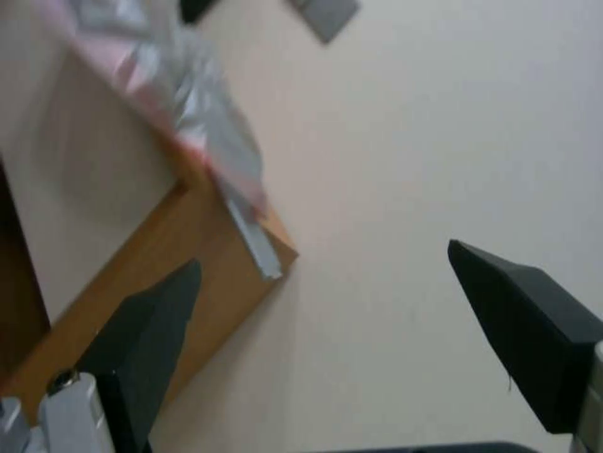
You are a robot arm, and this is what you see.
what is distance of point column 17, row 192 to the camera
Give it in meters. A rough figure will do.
~0.30 m.
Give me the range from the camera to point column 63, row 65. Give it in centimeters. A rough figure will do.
~31 cm.
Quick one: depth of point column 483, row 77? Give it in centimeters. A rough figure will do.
~53 cm.
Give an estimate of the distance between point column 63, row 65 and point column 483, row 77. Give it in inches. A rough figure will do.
~24 in.
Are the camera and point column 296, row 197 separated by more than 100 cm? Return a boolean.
False
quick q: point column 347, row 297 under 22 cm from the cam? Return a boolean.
False
